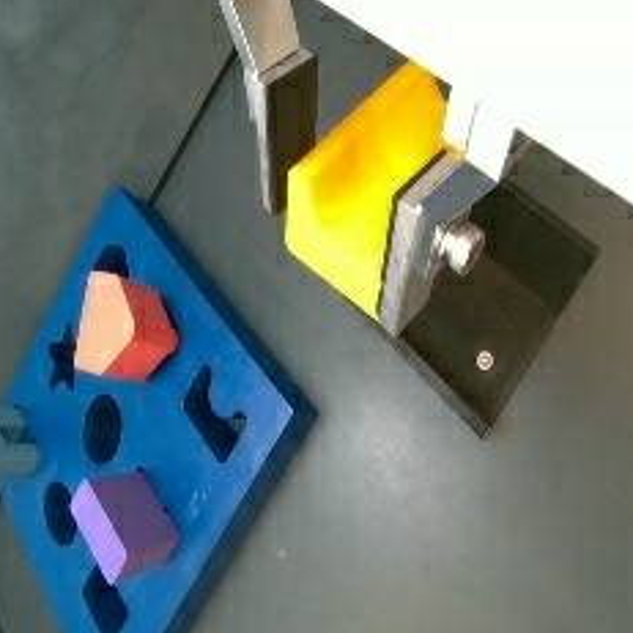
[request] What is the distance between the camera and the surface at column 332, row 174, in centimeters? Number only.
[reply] 16.2
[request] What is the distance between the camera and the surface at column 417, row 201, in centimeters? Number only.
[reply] 10.8
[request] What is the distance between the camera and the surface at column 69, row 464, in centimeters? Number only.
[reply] 35.2
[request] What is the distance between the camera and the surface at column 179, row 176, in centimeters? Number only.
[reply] 41.4
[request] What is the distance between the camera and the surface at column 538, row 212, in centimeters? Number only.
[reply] 26.1
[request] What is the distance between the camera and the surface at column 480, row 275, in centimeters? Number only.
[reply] 29.7
